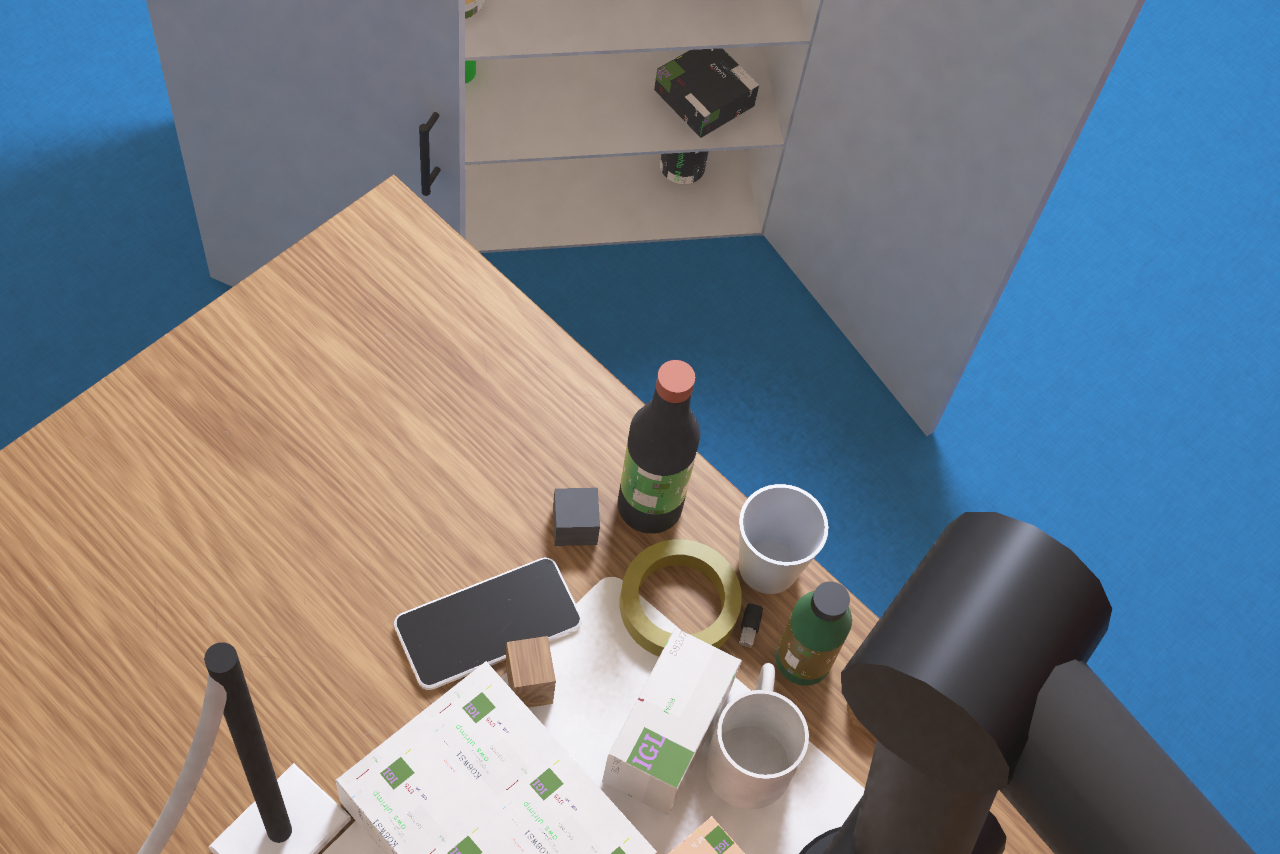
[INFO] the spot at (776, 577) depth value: 1.51m.
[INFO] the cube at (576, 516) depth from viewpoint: 1.54m.
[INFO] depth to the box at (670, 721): 1.41m.
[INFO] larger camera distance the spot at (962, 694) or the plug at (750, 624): The plug at (750, 624).
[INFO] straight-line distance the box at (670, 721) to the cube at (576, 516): 0.22m.
